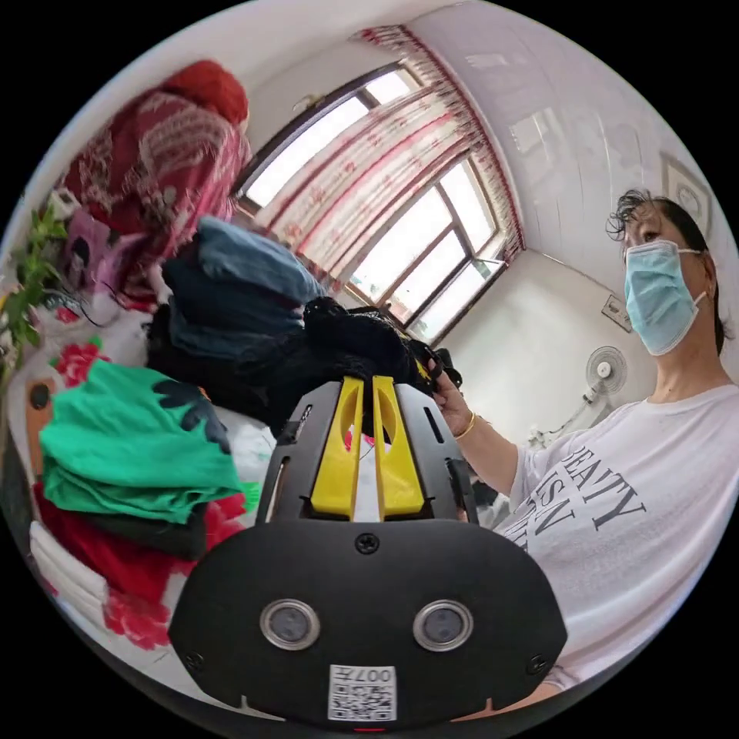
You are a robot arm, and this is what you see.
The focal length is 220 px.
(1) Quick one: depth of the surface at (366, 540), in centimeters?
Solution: In this image, the depth of the surface at (366, 540) is roughly 4.9 cm.
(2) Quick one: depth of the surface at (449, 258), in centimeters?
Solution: In this image, the depth of the surface at (449, 258) is roughly 223.7 cm.
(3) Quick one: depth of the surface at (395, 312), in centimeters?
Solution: In this image, the depth of the surface at (395, 312) is roughly 240.5 cm.
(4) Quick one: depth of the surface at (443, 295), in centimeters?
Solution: In this image, the depth of the surface at (443, 295) is roughly 248.7 cm.
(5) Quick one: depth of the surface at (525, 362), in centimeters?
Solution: In this image, the depth of the surface at (525, 362) is roughly 198.5 cm.
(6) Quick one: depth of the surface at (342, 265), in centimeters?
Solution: In this image, the depth of the surface at (342, 265) is roughly 154.7 cm.
